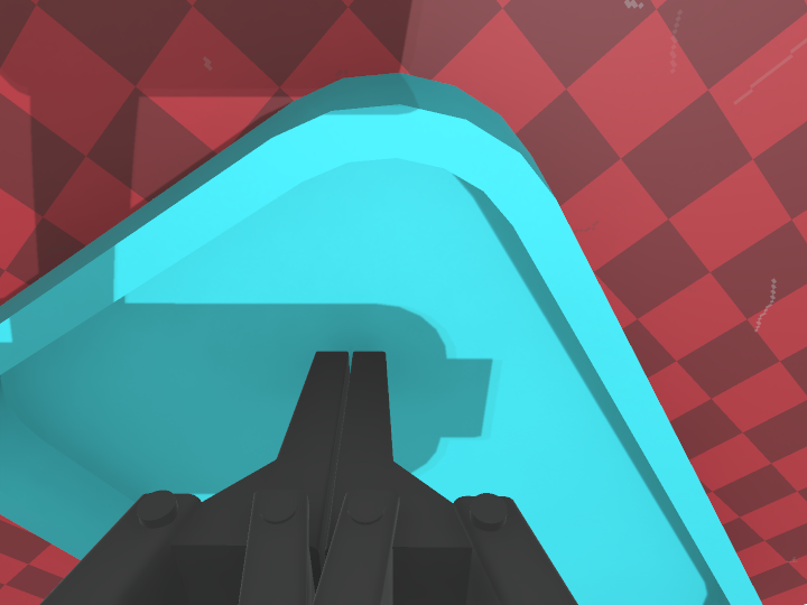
(1) Is my end effector aligned on the tray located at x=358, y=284 inside 0.01 m? (Y/N)
Solution: N
(2) Is my end effector aligned on pixel x=695, y=405 inside 0.036 m? (Y/N)
Solution: N
(3) Is my end effector aligned on pixel x=481, y=400 inside 0.05 m? (Y/N)
Solution: Y
(4) Is my end effector aligned on pixel x=757, y=89 inside 0.034 m? (Y/N)
Solution: N
